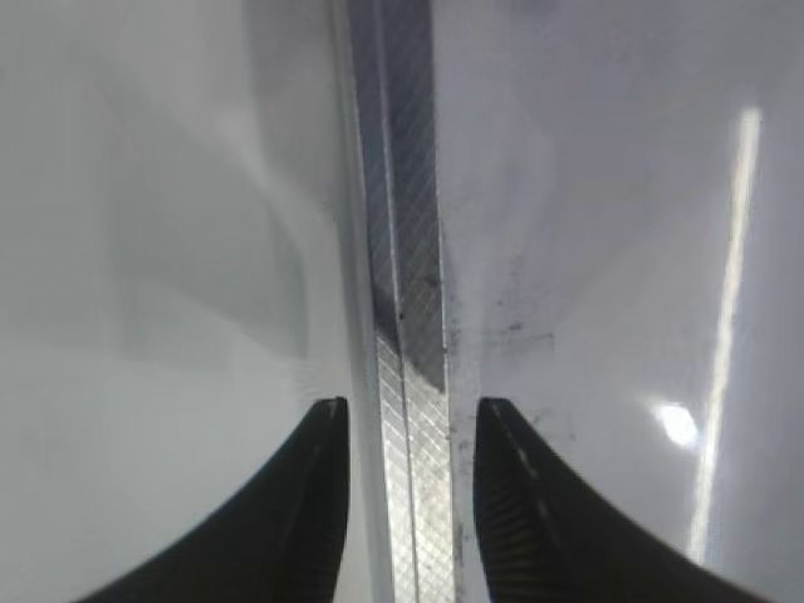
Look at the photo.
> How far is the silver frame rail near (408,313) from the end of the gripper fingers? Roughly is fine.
3 centimeters
